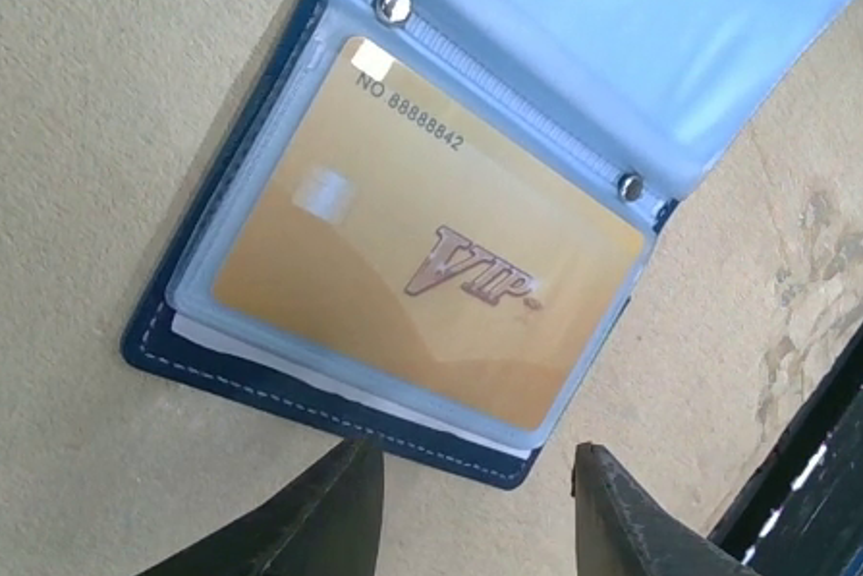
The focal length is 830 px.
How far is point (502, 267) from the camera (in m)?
0.178
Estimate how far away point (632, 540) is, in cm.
9.6
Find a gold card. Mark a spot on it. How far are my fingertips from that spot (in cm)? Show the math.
Where the fingertips would meet: at (476, 459), depth ~ 14.8 cm
Gold card: at (425, 256), depth ~ 16.7 cm
Ahead = object depth - fingertip depth = 16.7 - 14.8 = 1.9 cm
Right of the fingertips ~ -1.1 cm
Down from the fingertips ~ -3.8 cm
Total distance = sqrt(ahead**2 + right**2 + down**2) = sqrt(1.9**2 + (-1.1)**2 + (-3.8)**2) = 4.4 cm
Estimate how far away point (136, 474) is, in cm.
16.1
